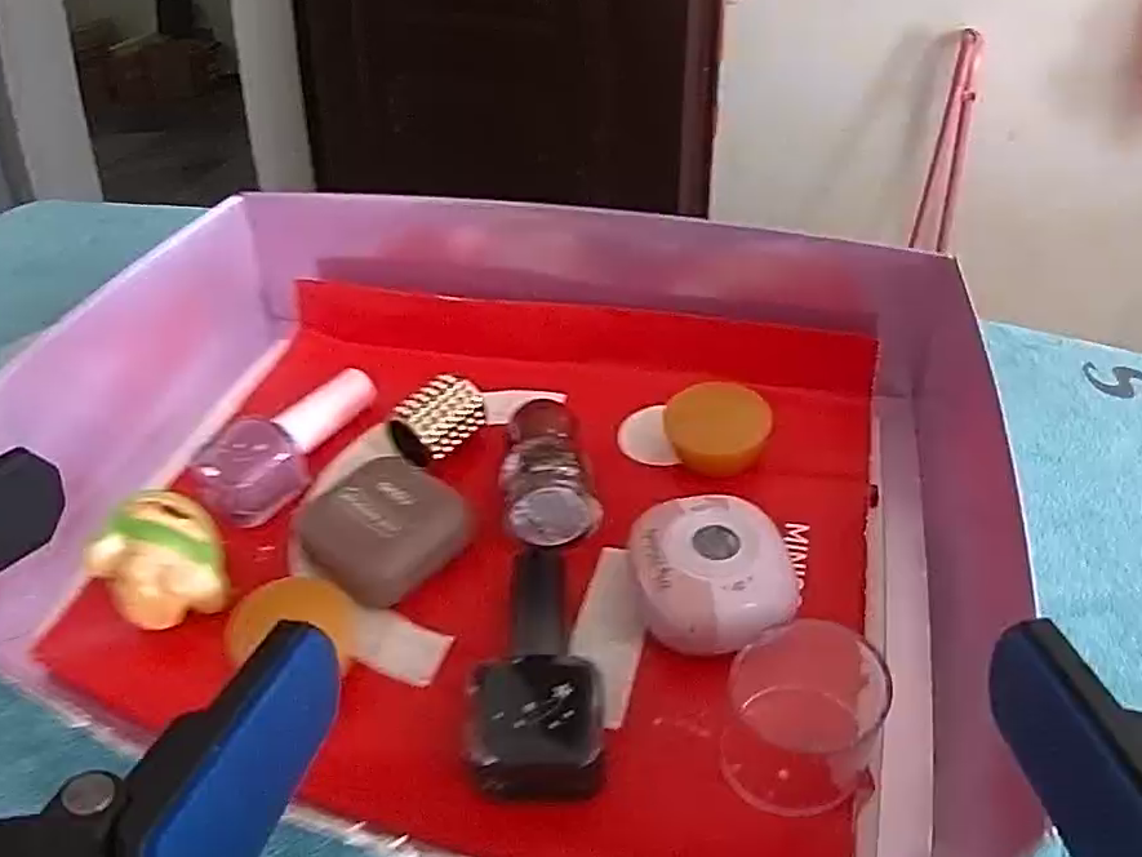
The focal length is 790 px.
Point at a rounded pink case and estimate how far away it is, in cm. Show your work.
Position in the image: (715, 573)
Opposite edges: (637, 589), (790, 559)
Span in the image = √((790 − 637)² + (589 − 559)²) = 156 px
Real span ≈ 4.3 cm
Depth = focal length × real span ÷ span in the image = 790 × 4.3 ÷ 156 = 21.8 cm
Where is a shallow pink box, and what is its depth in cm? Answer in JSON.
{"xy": [983, 434], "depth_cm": 20.7}
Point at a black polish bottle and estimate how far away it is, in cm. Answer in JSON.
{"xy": [534, 698], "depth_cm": 18.1}
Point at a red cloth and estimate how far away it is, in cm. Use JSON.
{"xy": [725, 835], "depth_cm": 17.1}
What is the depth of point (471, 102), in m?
1.06
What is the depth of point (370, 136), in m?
1.21
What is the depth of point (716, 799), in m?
0.18
